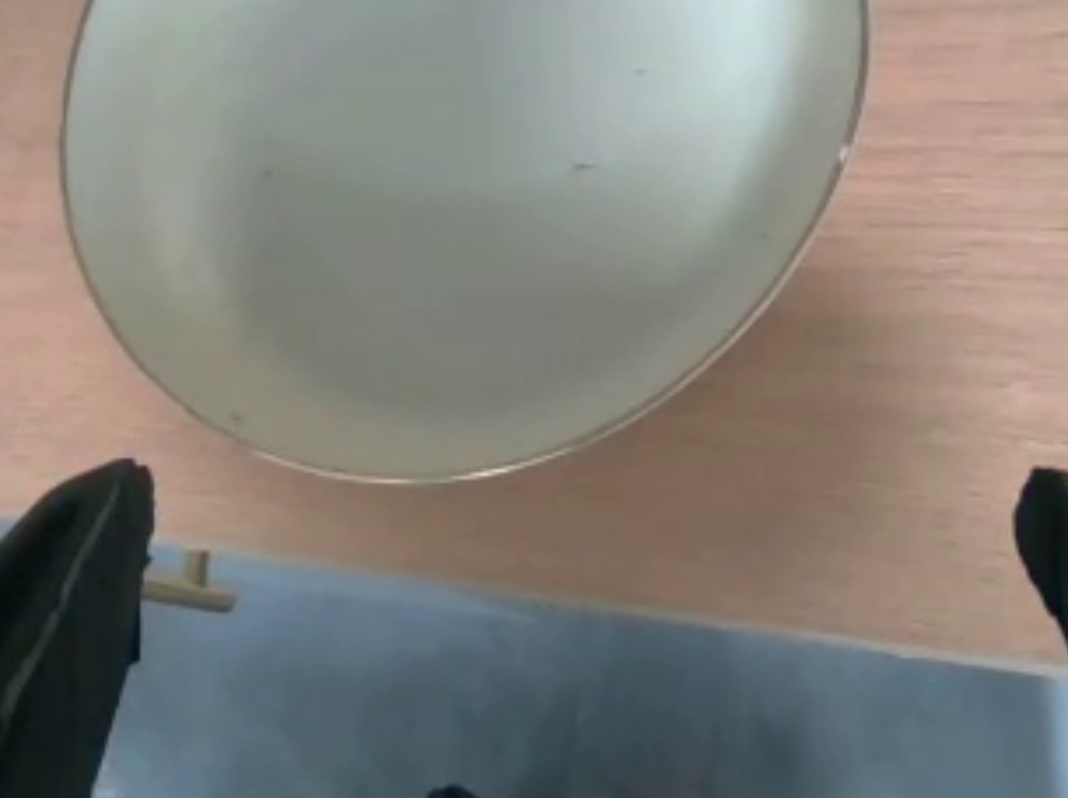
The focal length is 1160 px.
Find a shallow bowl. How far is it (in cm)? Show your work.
Position in the image: (456, 166)
Edges: (64, 194), (831, 194)
Size in pixels = 831 - 64 = 767 px
Actual size ≈ 14.3 cm
Depth = focal length · actual size / size in pixels = 1160 · 14.3 / 767 = 21.6 cm
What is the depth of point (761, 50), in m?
0.209
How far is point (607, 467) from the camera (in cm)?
21.2
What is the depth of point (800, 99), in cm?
20.4
